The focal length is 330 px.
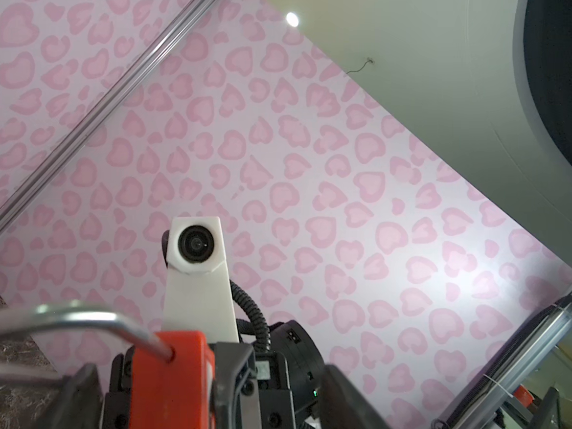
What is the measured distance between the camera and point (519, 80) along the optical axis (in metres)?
2.049

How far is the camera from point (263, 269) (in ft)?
2.610

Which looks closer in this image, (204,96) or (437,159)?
(204,96)

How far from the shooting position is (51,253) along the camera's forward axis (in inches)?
28.08

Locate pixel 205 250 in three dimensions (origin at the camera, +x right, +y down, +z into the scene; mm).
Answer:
(-51, 21, 201)

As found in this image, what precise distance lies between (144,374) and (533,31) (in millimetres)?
2322

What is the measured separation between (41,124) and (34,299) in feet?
1.335

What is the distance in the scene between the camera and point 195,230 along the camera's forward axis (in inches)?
7.87

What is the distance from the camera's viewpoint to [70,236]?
723 mm

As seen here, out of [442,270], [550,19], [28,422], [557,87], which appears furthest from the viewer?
[557,87]

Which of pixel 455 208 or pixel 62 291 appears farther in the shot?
pixel 455 208

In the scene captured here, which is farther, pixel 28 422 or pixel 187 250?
pixel 28 422

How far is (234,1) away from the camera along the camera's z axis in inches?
31.48

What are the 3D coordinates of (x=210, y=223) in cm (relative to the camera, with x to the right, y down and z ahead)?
(-4.8, 0.5, 20.1)

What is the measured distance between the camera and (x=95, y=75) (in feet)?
2.105

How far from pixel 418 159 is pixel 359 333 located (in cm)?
40.1

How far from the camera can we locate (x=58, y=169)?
0.717 m

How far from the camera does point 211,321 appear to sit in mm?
192

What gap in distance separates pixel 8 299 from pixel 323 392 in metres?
0.923

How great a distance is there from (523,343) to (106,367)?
0.903 metres

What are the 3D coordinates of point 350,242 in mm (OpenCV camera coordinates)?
(137, 59, 829)

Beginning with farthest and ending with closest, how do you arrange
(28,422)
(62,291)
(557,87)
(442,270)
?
(557,87) > (442,270) > (62,291) > (28,422)

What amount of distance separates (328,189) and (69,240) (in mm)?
647
